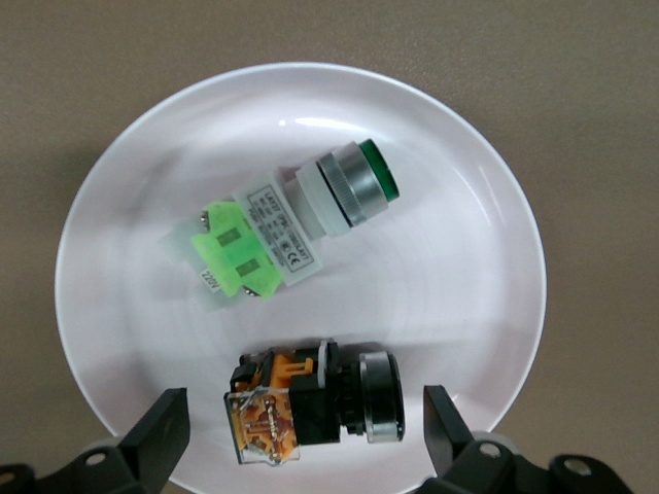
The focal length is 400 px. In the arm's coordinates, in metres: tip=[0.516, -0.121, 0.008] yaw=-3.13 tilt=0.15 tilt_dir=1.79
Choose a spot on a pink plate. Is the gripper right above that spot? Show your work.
Pink plate: at (484, 237)
Going straight down, the gripper lands at: (305, 393)
Gap right in the picture ≈ 0.072 m
Gap up in the picture ≈ 0.063 m
Picture right, in the arm's axes = (cos(yaw), sin(yaw)) = (cos(-3.13), sin(-3.13)) = (-1.000, -0.012)
Picture up, in the arm's axes = (-sin(yaw), cos(yaw)) = (0.012, -1.000)
Move = gap right × picture right + gap up × picture up = 0.072 × (-1.000, -0.012) + 0.063 × (0.012, -1.000) = (-0.071, -0.064) m
Target = tip + move = (0.516, -0.121) + (-0.071, -0.064) = (0.445, -0.185) m
Length of the move = √((-0.071)² + (-0.064)²) = 0.096 m
Lined up (within 0.02 m)? 0.096 ≥ 0.02, so no
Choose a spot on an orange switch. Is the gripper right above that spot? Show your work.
Orange switch: at (309, 407)
Going straight down, the gripper lands at: (305, 393)
Gap right in the picture ≈ 0.001 m
Gap up in the picture ≈ 0.005 m, ignoring height (the point only appears below the landing spot because of the viewpoint)
Picture right, in the arm's axes = (cos(yaw), sin(yaw)) = (cos(-3.13), sin(-3.13)) = (-1.000, -0.012)
Picture up, in the arm's axes = (-sin(yaw), cos(yaw)) = (0.012, -1.000)
Move = gap right × picture right + gap up × picture up = 0.001 × (-1.000, -0.012) + 0.005 × (0.012, -1.000) = (-0.001, -0.005) m
Target = tip + move = (0.516, -0.121) + (-0.001, -0.005) = (0.515, -0.126) m
Length of the move = √((-0.001)² + (-0.005)²) = 0.005 m
Lined up (within 0.02 m)? 0.005 < 0.02, so yes
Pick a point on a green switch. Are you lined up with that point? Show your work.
Green switch: at (293, 226)
Going straight down, the gripper lands at: (305, 393)
Gap right in the picture ≈ -0.001 m
Gap up in the picture ≈ 0.074 m
Picture right, in the arm's axes = (cos(yaw), sin(yaw)) = (cos(-3.13), sin(-3.13)) = (-1.000, -0.012)
Picture up, in the arm's axes = (-sin(yaw), cos(yaw)) = (0.012, -1.000)
Move = gap right × picture right + gap up × picture up = -0.001 × (-1.000, -0.012) + 0.074 × (0.012, -1.000) = (0.002, -0.074) m
Target = tip + move = (0.516, -0.121) + (0.002, -0.074) = (0.518, -0.195) m
Length of the move = √(0.002² + (-0.074)²) = 0.074 m
Lined up (within 0.02 m)? 0.074 ≥ 0.02, so no
